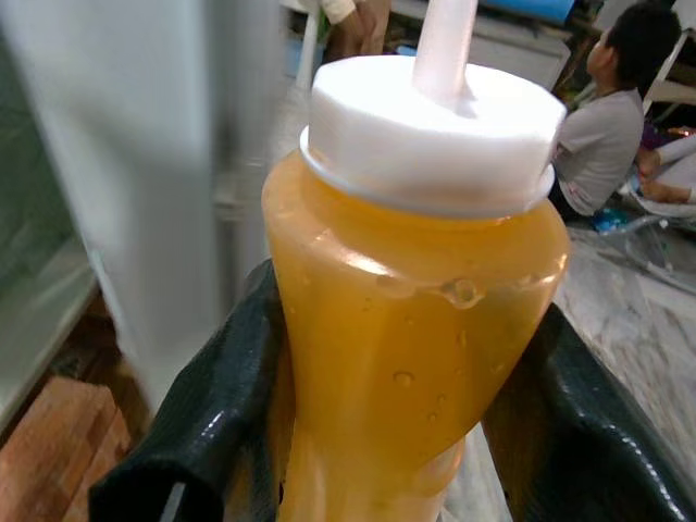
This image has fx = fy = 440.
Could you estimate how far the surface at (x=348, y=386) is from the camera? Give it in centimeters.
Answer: 6.4 cm
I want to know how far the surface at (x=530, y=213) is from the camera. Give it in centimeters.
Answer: 6.3 cm
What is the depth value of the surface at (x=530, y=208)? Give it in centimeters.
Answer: 6.2 cm
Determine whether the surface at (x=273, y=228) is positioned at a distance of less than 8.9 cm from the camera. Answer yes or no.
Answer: yes
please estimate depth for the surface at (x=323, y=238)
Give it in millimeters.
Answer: 56 mm
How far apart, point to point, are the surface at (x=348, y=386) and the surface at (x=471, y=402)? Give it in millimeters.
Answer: 19 mm
